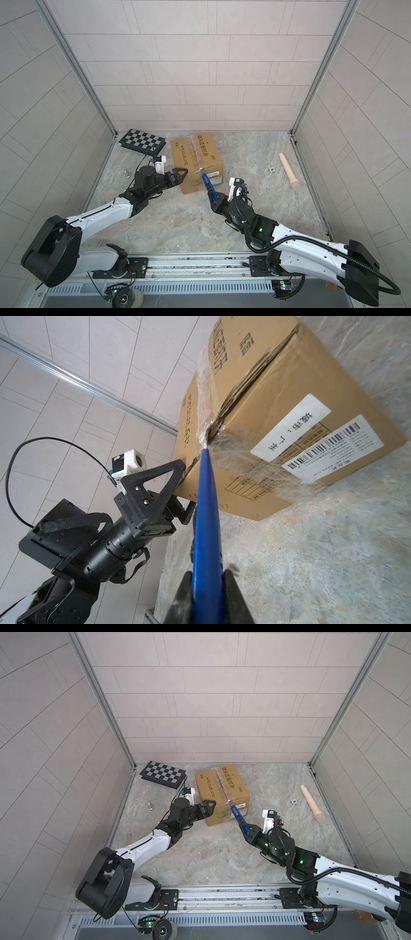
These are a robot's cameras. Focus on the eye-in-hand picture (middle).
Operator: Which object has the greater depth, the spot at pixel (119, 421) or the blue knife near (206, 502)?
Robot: The spot at pixel (119, 421).
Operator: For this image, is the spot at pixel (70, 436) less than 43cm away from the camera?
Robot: No.
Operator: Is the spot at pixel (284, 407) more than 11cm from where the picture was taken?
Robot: Yes.
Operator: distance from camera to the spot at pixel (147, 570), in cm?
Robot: 65.3cm.
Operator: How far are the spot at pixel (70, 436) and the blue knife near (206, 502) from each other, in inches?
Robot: 31.0in.
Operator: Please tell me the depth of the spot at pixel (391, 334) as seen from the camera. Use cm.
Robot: 24.9cm.
